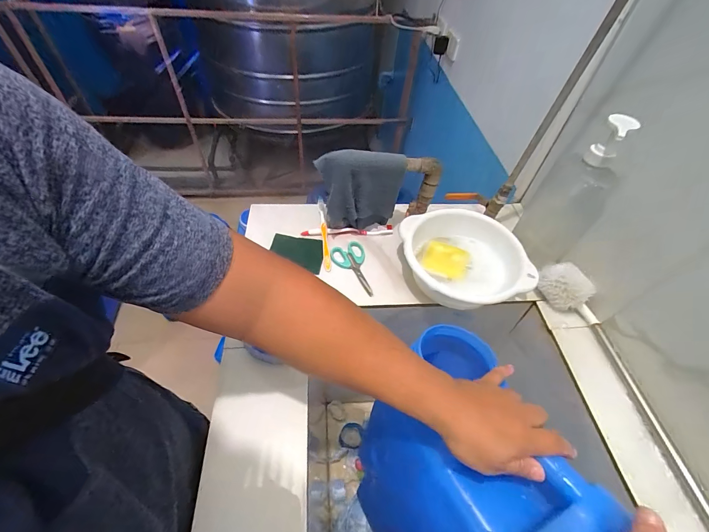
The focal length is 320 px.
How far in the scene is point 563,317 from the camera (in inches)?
22.26

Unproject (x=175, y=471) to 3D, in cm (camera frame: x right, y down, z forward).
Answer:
(-19.4, 22.2, 34.6)

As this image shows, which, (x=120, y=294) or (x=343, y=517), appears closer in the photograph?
(x=120, y=294)

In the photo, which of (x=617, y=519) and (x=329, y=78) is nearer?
(x=617, y=519)

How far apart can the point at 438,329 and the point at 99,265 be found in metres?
0.43

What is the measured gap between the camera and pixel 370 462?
0.54m

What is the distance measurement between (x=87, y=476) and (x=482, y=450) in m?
0.33

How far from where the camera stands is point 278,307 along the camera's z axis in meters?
0.30

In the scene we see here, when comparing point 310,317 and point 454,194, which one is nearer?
point 310,317

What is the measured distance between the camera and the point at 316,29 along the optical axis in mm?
1439

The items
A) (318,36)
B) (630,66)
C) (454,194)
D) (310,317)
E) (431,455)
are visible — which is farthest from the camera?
(318,36)

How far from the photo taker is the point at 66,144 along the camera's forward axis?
188 mm

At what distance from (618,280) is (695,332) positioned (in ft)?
0.40

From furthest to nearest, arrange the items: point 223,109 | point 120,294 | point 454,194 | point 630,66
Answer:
point 223,109 > point 454,194 > point 630,66 > point 120,294

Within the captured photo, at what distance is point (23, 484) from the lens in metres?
0.19

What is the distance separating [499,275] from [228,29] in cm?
165.7

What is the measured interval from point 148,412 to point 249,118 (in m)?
1.74

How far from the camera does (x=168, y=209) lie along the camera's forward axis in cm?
24.0

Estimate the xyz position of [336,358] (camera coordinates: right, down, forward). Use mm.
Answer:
(-18, 90, 311)

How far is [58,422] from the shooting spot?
0.23 metres

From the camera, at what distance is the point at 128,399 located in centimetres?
31.3

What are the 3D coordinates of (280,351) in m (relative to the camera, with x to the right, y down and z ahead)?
(-0.072, 0.083, 0.313)

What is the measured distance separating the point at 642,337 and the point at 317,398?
0.67 meters
